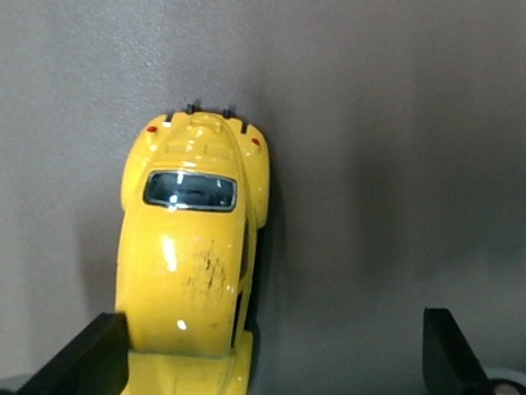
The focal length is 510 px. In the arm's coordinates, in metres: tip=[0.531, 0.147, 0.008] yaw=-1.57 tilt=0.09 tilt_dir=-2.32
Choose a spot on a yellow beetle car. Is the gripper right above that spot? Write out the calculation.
Yellow beetle car: pixel (195, 179)
Going straight down, the gripper lands at: (276, 298)
Error right in the picture ≈ -0.022 m
Error up in the picture ≈ 0.049 m
Picture right, in the arm's axes = (cos(yaw), sin(yaw)) = (cos(-1.57), sin(-1.57)) = (0.001, -1.000)
Picture up, in the arm's axes = (-sin(yaw), cos(yaw)) = (1.000, 0.001)
Move = error right × picture right + error up × picture up = -0.022 × (0.001, -1.000) + 0.049 × (1.000, 0.001) = (0.049, 0.022) m
Goal = tip + move = (0.531, 0.147) + (0.049, 0.022) = (0.580, 0.169) m
Distance to move = √(0.049² + 0.022²) = 0.054 m
Lined up (within 0.02 m)? 0.054 ≥ 0.02, so no
